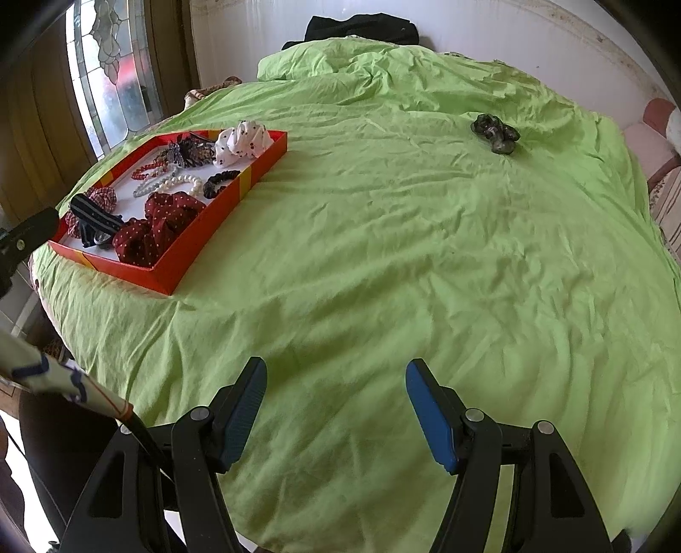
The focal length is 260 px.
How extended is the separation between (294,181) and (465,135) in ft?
1.23

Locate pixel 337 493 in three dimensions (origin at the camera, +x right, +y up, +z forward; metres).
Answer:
(0.001, -0.102, 0.105)

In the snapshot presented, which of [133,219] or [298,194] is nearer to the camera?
[133,219]

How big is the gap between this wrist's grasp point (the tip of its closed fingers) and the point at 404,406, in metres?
0.04

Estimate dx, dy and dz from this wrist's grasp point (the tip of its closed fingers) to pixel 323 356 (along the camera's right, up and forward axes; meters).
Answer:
(-0.009, 0.001, 0.017)

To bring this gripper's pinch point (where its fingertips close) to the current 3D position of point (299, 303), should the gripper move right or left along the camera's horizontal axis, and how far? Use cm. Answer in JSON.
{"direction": "left", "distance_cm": 2.4}

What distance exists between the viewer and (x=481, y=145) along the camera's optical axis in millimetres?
376

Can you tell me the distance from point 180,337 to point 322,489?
122 mm

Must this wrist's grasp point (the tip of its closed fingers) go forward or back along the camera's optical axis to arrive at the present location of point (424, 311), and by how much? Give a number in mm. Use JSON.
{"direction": "forward", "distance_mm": 37}

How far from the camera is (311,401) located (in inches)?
5.21

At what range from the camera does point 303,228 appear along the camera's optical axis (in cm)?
21.6

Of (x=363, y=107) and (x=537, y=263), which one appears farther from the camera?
(x=363, y=107)

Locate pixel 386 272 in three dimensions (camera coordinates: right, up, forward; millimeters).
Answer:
(35, 15, 183)

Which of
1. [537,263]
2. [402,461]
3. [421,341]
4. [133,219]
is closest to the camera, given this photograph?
[402,461]

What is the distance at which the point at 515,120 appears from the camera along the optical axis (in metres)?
0.38

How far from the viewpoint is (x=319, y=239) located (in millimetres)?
207

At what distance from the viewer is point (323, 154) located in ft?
1.01

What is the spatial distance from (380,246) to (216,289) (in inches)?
5.11

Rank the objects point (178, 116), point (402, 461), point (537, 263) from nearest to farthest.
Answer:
point (402, 461) → point (537, 263) → point (178, 116)

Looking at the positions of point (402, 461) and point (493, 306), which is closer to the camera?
point (402, 461)

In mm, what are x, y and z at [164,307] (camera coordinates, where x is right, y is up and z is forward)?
(-120, -9, 156)

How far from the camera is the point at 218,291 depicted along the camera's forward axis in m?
0.17

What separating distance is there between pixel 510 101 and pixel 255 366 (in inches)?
26.53

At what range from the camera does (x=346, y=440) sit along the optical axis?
121 millimetres

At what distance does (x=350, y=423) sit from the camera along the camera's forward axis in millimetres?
126

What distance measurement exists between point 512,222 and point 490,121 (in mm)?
275

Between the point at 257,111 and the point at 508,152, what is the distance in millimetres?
508
